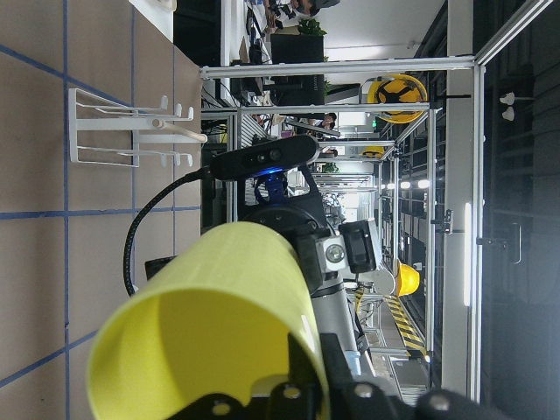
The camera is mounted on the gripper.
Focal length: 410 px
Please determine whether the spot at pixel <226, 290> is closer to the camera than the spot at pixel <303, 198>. yes
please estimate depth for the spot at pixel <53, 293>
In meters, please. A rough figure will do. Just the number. 0.69
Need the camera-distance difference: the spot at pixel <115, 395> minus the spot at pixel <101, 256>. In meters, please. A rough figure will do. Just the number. -0.69
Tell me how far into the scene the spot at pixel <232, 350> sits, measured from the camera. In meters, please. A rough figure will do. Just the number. 0.19
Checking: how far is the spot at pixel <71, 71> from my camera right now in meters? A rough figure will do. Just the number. 0.72
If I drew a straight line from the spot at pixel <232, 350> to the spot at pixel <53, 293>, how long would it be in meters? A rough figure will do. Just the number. 0.62
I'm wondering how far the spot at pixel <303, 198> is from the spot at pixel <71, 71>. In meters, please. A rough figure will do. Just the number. 0.61
